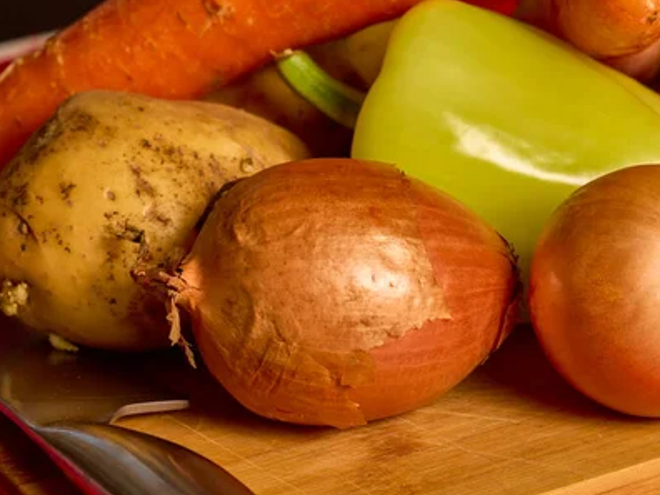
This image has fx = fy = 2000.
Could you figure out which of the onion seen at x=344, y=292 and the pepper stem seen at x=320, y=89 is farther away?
The pepper stem.
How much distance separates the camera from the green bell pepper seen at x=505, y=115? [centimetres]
54.9 cm.
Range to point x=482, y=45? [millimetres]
564 mm.
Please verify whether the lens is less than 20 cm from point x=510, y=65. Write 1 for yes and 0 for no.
0
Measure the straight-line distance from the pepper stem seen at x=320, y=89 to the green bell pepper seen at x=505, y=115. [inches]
2.8 in.
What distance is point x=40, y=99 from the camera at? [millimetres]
612 mm.
